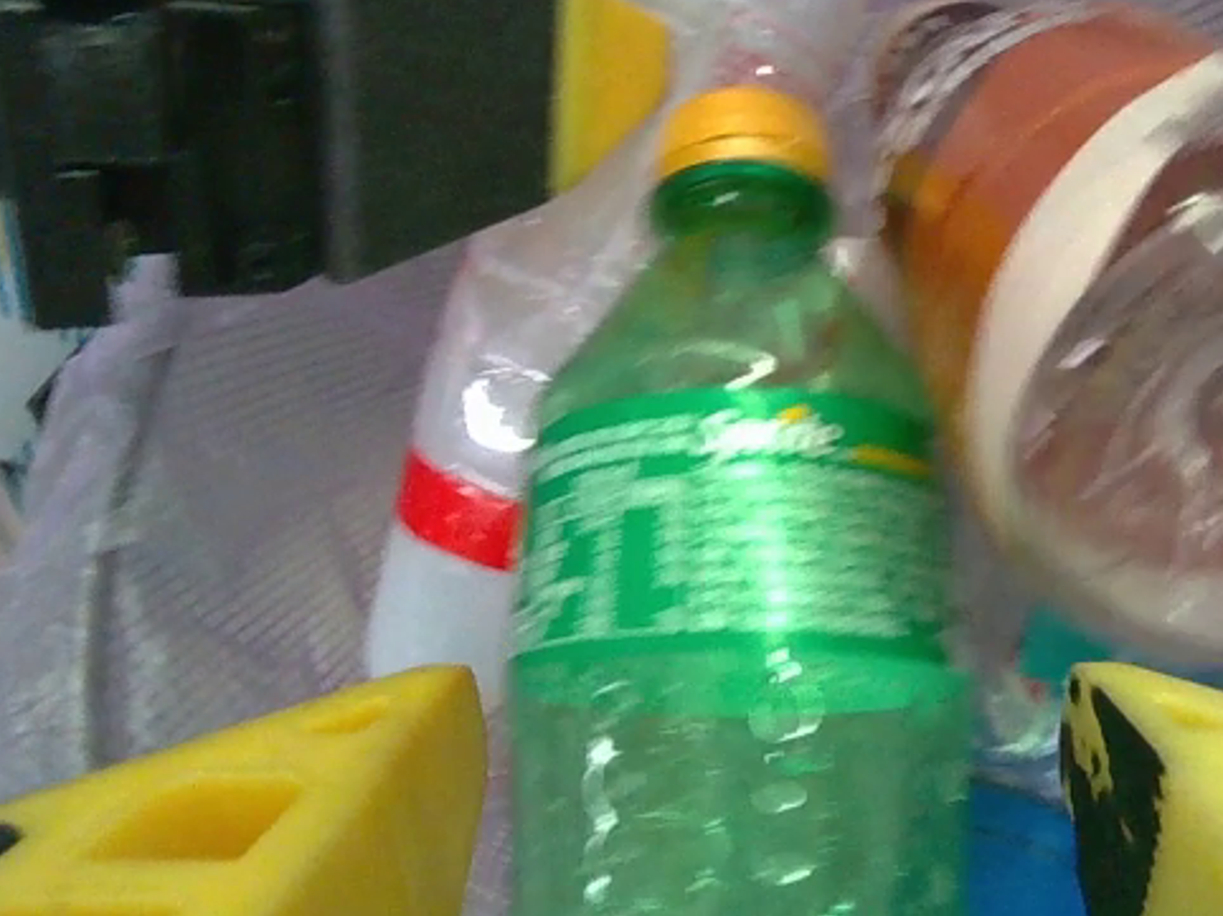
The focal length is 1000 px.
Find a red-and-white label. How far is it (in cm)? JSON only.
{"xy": [470, 521], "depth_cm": 18.6}
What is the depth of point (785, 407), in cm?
12.4
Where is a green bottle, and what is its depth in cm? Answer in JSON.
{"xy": [742, 704], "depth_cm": 10.5}
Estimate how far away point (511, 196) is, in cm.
16.1
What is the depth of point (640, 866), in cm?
10.2
